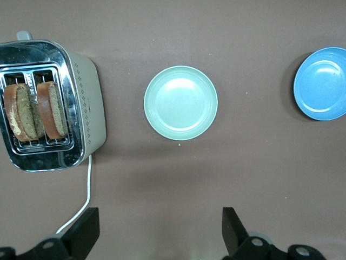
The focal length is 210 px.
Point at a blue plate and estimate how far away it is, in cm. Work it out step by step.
Pixel: (322, 83)
Endpoints: (319, 50), (319, 120)
Apparent size = 120 - 50 = 70 px
Actual size ~ 19.2 cm
Depth = focal length * actual size / apparent size = 210 * 19.2 / 70 = 57.6 cm
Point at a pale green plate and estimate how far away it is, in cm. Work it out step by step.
Pixel: (181, 103)
Endpoints: (143, 107), (217, 98)
Apparent size = sqrt((217 - 143)**2 + (107 - 98)**2) = 75 px
Actual size ~ 20.0 cm
Depth = focal length * actual size / apparent size = 210 * 20.0 / 75 = 56.0 cm
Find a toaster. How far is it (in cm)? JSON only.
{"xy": [89, 108], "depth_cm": 45.6}
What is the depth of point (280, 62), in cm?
58.0
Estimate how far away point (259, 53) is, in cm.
57.3
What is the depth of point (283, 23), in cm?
56.2
